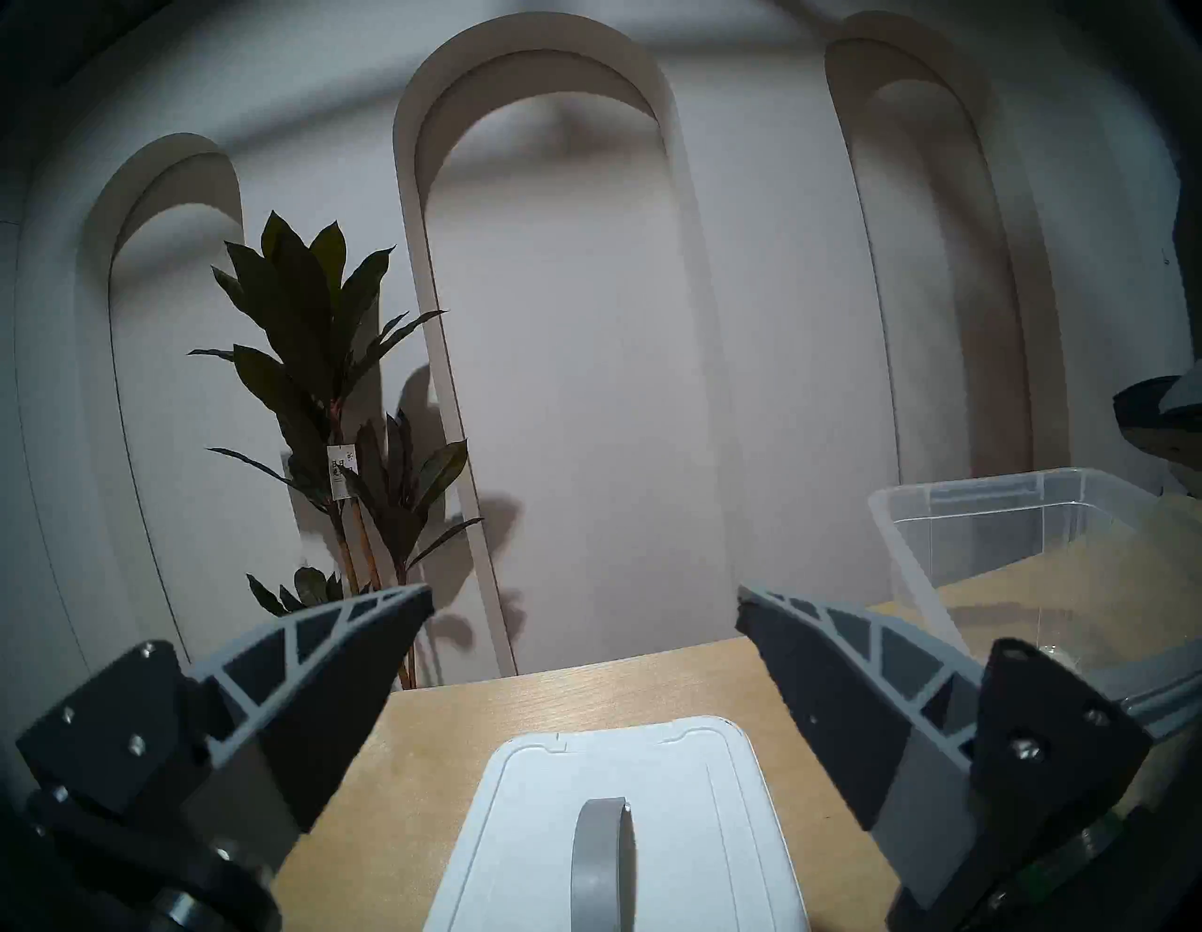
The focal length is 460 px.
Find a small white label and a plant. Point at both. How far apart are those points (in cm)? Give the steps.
Small white label: pixel (340, 454), depth: about 101.6 cm
Plant: pixel (315, 590), depth: about 110.8 cm
Offset in the image plane: about 37.3 cm
Depth offset = 110.8 - 101.6 = 9.2 cm
Straight-line distance = sqrt(offset in the image plane^2 + depth offset^2) = sqrt(37.3^2 + 9.2^2) = 38.4 cm
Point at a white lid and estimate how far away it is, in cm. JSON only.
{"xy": [711, 856], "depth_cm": 23.9}
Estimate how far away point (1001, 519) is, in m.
0.336
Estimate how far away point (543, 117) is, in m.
1.361
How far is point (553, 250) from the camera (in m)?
1.408
